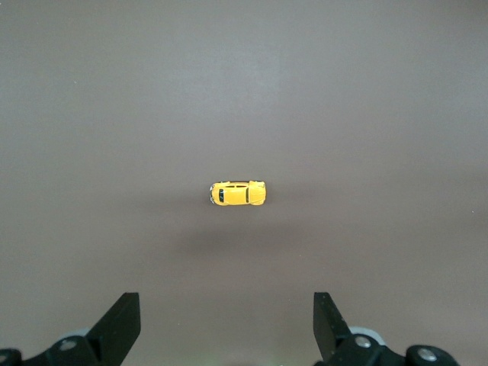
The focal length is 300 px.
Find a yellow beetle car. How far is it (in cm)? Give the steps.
Pixel: (226, 194)
Edges: (210, 193), (265, 193)
Span in pixels = 265 - 210 = 55 px
Actual span ≈ 10.8 cm
Distance from the camera = focal length * actual span / span in pixels = 300 * 10.8 / 55 = 58.9 cm
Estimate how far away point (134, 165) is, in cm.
57.8
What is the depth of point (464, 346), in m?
0.686
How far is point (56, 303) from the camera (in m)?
0.626
